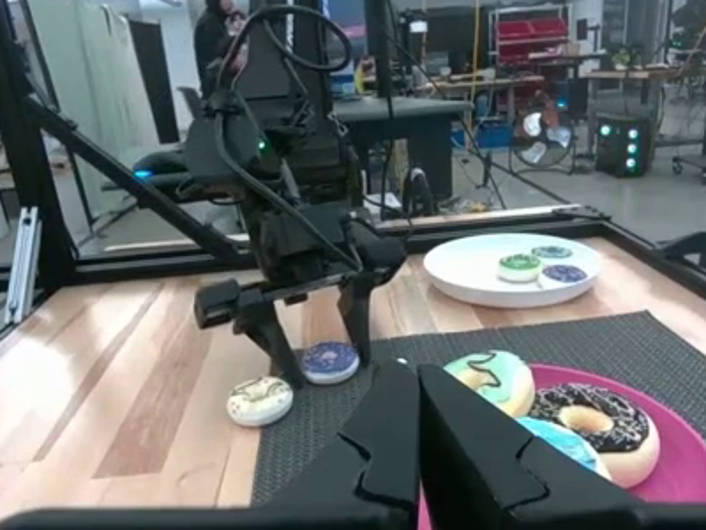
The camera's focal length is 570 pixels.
From this vantage point, how far off is the spot at (533, 152)? 12.5 feet.
How far does the camera sit from the spot at (99, 311)? 2.1 feet.
Find the distance between the spot at (465, 285) and the camera. 1.9 feet.
I'm trying to tell which is farther from the camera, the spot at (180, 248) or the spot at (440, 143). The spot at (440, 143).
Along the viewing direction, how far away is the spot at (636, 212)? 10.6 feet.
